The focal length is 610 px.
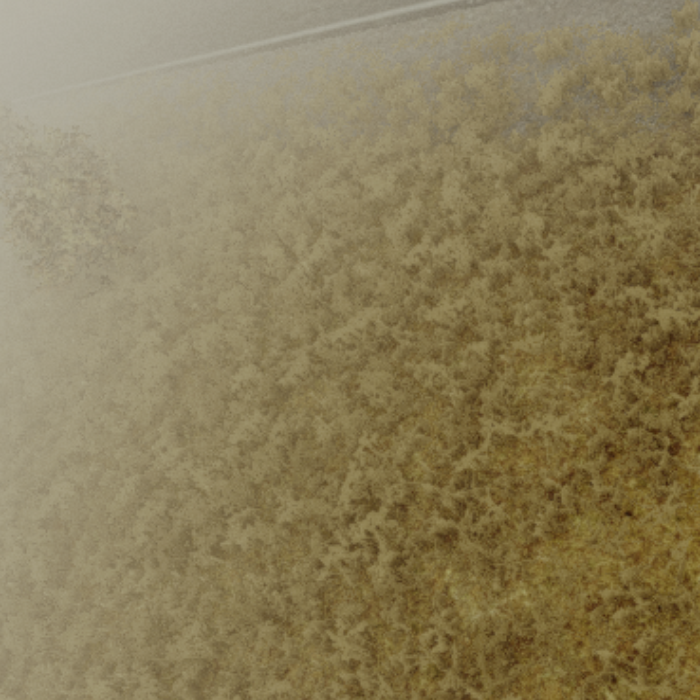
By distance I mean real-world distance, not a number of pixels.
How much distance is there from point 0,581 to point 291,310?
7.14m

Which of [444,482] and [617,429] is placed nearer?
[617,429]

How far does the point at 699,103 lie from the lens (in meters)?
8.00

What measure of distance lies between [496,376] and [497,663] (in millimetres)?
3400

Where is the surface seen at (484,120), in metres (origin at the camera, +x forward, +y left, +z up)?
(10.35, -2.33, 3.97)

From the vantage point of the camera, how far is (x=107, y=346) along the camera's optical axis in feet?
43.1

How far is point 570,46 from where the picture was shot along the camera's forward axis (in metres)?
10.0

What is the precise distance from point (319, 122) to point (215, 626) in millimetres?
10142

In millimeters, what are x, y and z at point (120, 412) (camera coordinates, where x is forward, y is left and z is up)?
(12128, 4534, -1229)

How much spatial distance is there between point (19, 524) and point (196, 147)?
9914 millimetres

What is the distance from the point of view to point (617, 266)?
7149mm

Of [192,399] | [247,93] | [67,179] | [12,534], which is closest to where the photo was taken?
[192,399]

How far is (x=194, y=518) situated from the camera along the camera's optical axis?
8662 millimetres

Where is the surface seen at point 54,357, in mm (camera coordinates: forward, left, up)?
(14284, 6882, -165)

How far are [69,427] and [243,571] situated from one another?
563 cm

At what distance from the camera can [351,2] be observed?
48.8ft

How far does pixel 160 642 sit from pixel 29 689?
3063mm

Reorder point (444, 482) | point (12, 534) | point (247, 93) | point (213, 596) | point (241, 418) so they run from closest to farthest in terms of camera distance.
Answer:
point (444, 482), point (213, 596), point (241, 418), point (12, 534), point (247, 93)

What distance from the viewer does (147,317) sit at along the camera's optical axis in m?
13.0

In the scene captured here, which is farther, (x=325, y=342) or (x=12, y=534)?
(x=12, y=534)

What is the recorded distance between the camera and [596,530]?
20.3 feet

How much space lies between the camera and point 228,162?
1472 centimetres

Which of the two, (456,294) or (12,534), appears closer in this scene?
(456,294)
